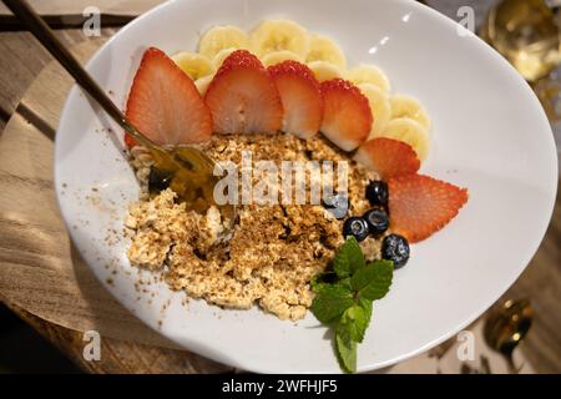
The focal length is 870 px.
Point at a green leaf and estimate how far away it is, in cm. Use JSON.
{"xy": [345, 350], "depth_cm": 39.9}
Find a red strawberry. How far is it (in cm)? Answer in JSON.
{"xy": [167, 102], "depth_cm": 40.7}
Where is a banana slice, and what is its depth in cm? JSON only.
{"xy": [279, 38], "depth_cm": 44.2}
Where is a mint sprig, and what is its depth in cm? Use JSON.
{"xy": [349, 298], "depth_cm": 40.3}
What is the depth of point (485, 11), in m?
0.509
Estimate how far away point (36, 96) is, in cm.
44.5
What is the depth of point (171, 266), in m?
0.402
